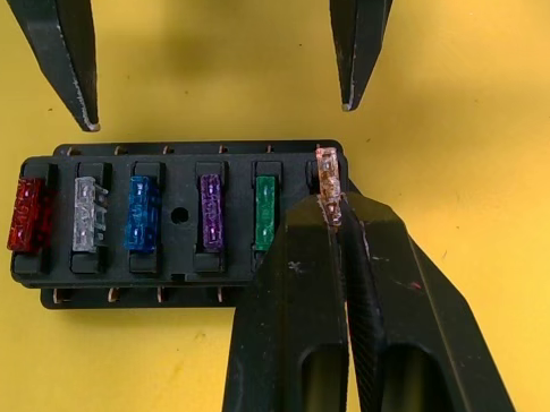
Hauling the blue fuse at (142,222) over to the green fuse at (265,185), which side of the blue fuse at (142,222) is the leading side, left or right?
right
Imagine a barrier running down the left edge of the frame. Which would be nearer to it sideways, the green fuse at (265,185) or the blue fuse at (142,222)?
the blue fuse
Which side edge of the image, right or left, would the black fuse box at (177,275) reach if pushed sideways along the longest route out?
right
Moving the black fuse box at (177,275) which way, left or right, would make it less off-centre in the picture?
right
